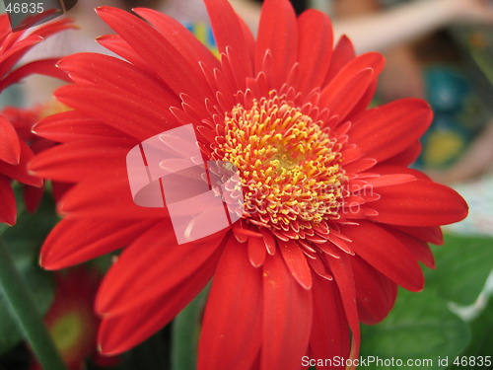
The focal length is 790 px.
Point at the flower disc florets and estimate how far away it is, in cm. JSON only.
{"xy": [283, 164], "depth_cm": 18.6}
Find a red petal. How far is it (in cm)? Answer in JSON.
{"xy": [152, 268], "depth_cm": 14.1}
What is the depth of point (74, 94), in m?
0.15
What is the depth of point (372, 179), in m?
0.18
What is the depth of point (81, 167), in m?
0.14
